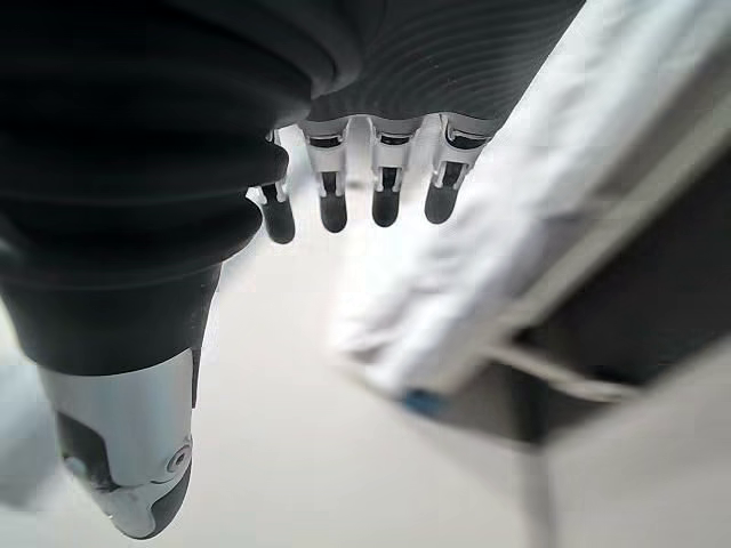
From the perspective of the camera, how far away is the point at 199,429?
879mm
